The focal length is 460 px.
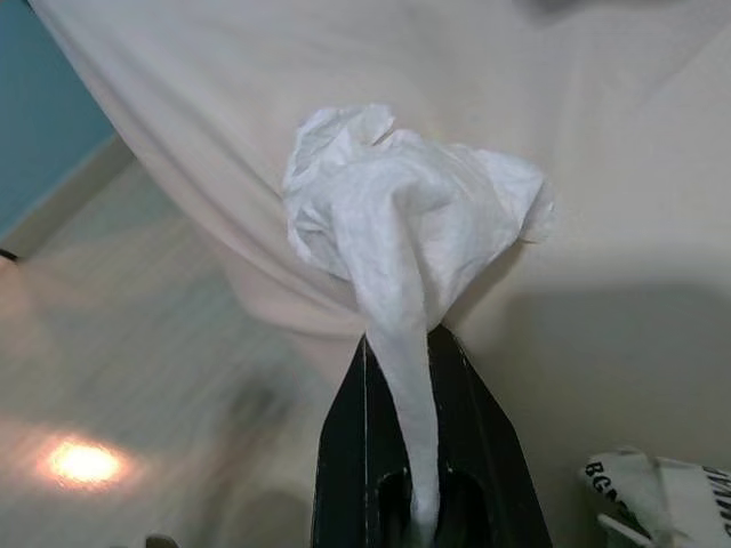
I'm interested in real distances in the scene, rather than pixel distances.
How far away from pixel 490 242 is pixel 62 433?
92.9cm

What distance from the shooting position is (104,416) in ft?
2.545

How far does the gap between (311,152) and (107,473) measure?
80.6 centimetres

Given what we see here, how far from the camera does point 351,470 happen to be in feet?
0.211

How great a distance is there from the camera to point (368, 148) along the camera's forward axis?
10.5 cm

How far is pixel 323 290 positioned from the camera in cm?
11.8

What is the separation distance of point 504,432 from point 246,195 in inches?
3.80

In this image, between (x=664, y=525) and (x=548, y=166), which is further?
(x=548, y=166)

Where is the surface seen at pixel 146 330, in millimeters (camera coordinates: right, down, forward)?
(-383, 112, 814)

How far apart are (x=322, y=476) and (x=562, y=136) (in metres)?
0.088

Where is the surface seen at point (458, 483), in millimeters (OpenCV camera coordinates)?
(13, 30, 64)

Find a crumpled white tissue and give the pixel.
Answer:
[400, 217]

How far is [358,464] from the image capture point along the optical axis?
6.5 cm

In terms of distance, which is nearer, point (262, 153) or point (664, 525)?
point (664, 525)

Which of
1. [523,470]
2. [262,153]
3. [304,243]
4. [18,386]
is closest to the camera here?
[523,470]

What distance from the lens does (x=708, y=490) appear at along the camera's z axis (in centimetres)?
7.0

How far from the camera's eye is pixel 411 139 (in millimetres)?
101

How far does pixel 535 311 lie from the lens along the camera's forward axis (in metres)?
0.100
